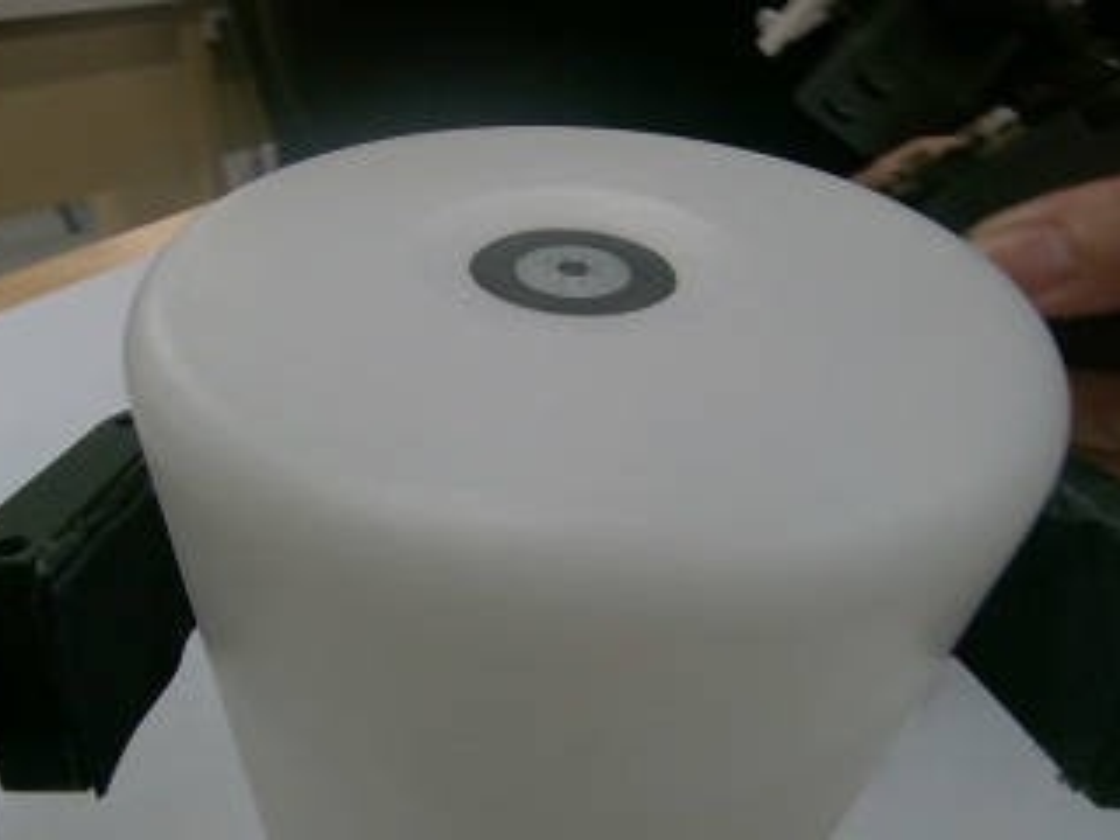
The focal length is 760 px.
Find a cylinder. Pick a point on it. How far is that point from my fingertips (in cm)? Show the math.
Where the fingertips would meet: at (533, 434), depth ≈ 11.2 cm
Cylinder: at (565, 526), depth ≈ 4.9 cm
Ahead = object depth − fingertip depth = 4.9 − 11.2 = -6.3 cm
Right of the fingertips ≈ -0.3 cm
Down from the fingertips ≈ 0.5 cm
Total distance = √(ahead² + right² + down²) = √((-6.3)² + (-0.3)² + 0.5²) = 6.3 cm
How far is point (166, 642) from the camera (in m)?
0.084
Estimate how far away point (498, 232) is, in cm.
7.8
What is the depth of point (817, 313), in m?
0.067
